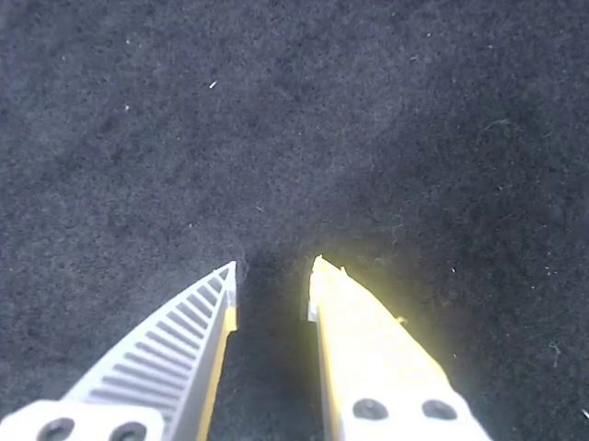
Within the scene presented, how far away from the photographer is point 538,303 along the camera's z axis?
5.53 inches

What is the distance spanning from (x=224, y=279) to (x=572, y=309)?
0.118 meters

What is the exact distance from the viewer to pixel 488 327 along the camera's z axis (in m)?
0.140

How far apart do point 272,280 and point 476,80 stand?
0.294 feet

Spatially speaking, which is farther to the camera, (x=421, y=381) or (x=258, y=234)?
(x=258, y=234)

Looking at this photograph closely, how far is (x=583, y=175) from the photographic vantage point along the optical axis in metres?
0.137

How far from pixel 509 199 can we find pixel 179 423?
11.8 cm

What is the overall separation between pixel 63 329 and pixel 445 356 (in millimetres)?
123

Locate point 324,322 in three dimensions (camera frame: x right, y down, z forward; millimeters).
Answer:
(10, 26, 99)

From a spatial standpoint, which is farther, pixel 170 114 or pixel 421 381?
pixel 170 114

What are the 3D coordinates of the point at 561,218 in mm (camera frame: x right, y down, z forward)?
(91, 1, 138)

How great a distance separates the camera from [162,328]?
9.7cm

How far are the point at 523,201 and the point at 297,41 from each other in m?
0.088

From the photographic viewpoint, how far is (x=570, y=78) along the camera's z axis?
0.440 feet

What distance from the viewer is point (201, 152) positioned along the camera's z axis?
128 mm

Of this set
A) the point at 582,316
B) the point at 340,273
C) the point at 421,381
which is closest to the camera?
the point at 421,381

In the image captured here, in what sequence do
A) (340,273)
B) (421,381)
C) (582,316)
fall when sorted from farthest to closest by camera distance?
(582,316)
(340,273)
(421,381)

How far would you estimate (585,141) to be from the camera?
0.136m

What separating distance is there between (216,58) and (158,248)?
6.1cm

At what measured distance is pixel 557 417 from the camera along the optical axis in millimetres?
145

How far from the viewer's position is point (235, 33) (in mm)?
126

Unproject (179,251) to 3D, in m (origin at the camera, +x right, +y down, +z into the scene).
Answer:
(-0.032, 0.011, 0.130)

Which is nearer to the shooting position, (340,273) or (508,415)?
(340,273)
